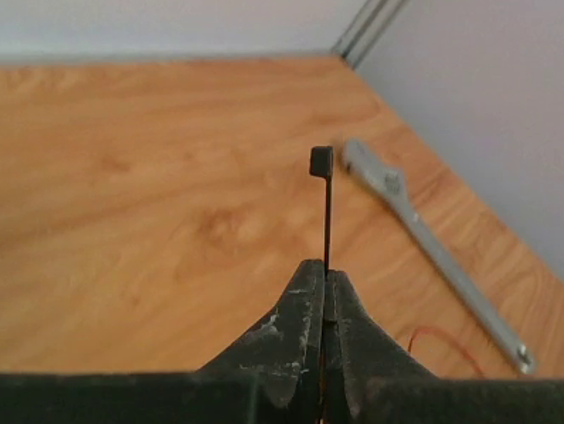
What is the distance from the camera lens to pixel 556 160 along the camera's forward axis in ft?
2.031

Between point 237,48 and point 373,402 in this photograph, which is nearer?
point 373,402

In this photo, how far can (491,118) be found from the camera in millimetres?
652

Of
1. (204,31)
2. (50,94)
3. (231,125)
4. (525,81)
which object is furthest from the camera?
(525,81)

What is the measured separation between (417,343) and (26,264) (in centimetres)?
24.7

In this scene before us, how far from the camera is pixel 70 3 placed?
0.368m

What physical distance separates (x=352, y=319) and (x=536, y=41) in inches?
24.03

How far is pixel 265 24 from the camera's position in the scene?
0.553 metres

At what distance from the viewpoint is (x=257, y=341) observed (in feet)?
0.306

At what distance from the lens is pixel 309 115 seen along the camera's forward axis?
51.9 cm

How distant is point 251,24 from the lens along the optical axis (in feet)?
1.759

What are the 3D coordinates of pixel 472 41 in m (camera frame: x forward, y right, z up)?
(0.644, 0.228, 0.204)

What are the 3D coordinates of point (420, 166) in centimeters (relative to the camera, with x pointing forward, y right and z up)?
(57.8, 14.7, 4.8)

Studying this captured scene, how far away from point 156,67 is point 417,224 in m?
0.248

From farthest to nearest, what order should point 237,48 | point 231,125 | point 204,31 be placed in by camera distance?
point 237,48 → point 204,31 → point 231,125

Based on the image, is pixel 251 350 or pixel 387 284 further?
pixel 387 284

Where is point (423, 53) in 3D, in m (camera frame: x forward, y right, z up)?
(0.682, 0.177, 0.199)

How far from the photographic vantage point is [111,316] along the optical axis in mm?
264

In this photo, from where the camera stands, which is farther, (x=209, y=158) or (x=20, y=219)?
(x=209, y=158)

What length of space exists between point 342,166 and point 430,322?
0.158m

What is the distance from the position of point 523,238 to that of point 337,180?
32.1 centimetres

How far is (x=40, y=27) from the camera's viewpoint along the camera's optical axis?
36.7cm

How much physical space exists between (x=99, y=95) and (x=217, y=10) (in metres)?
0.160
